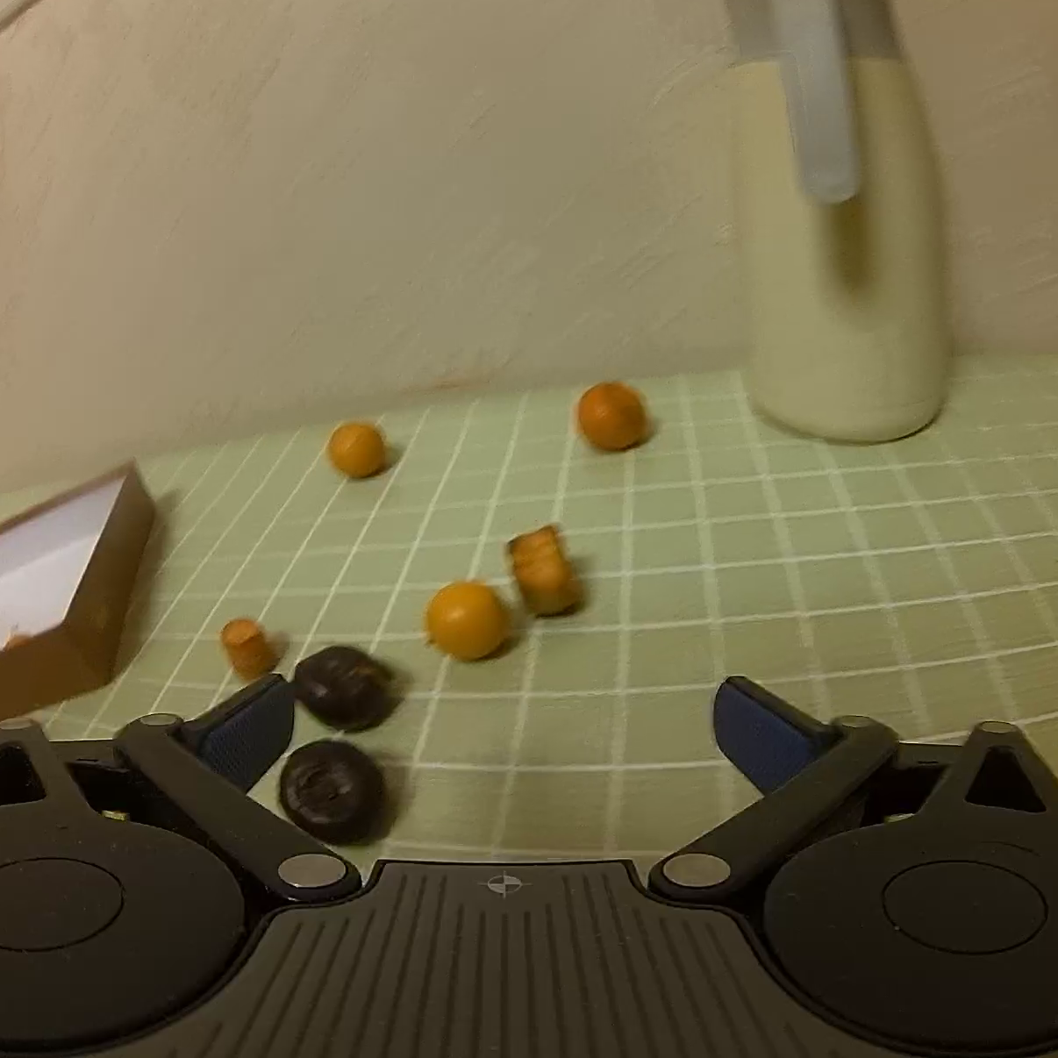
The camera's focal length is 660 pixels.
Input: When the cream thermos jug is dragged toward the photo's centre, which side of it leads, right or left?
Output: left
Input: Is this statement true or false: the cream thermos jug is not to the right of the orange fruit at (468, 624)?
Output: false
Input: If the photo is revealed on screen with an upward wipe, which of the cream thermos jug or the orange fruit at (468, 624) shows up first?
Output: the orange fruit
